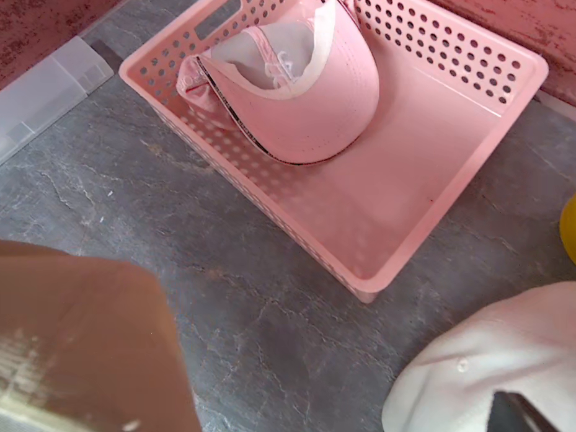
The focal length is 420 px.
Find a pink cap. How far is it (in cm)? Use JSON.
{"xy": [320, 101], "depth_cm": 45.4}
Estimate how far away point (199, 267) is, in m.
0.406
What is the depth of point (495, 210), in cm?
39.8
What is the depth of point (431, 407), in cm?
26.5
